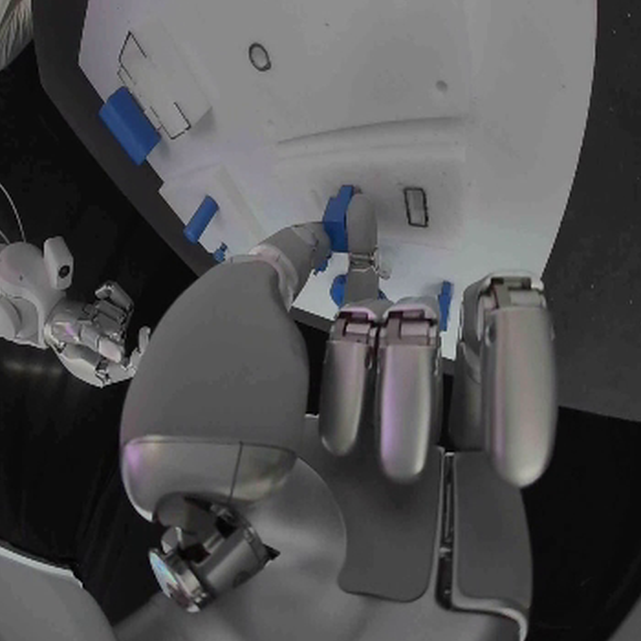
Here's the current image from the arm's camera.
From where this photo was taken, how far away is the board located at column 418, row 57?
Approximately 2.5 inches
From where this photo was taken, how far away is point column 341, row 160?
Approximately 4.7 inches
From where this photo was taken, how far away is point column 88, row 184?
Approximately 14.8 inches
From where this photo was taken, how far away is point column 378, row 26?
Approximately 2.4 inches
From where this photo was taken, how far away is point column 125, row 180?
Approximately 12.4 inches
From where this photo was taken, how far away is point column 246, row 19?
Approximately 2.8 inches
